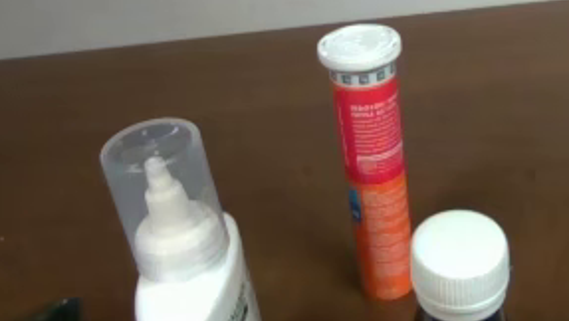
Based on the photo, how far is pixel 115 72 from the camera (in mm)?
607

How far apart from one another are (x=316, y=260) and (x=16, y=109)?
0.331m

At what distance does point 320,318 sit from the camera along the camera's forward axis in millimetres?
324

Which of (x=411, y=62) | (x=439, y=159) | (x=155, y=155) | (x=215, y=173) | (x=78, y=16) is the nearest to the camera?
(x=155, y=155)

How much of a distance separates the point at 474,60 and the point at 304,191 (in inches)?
8.11

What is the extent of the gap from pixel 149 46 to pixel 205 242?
46.3cm

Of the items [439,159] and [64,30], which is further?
[64,30]

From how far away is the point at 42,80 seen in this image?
61.4 centimetres

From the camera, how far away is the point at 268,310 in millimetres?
335

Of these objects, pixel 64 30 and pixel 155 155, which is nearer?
pixel 155 155

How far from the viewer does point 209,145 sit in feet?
1.546

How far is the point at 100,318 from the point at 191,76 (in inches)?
10.51

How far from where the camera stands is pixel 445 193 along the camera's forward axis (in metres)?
0.379

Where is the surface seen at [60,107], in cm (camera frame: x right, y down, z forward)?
(-17.7, -4.4, 56.3)

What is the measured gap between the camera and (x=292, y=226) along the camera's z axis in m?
0.383

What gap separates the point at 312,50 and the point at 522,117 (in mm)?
218

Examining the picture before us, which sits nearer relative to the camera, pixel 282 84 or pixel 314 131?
pixel 314 131

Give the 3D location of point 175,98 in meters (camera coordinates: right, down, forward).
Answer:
(-0.085, -0.052, 0.546)

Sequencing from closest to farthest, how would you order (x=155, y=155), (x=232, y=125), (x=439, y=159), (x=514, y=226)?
(x=155, y=155) < (x=514, y=226) < (x=439, y=159) < (x=232, y=125)

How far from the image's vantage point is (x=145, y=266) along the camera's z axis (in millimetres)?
215

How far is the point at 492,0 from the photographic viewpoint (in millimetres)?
598

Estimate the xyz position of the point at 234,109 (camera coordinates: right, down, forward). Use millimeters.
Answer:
(-36, -40, 511)

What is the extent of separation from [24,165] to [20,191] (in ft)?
0.107
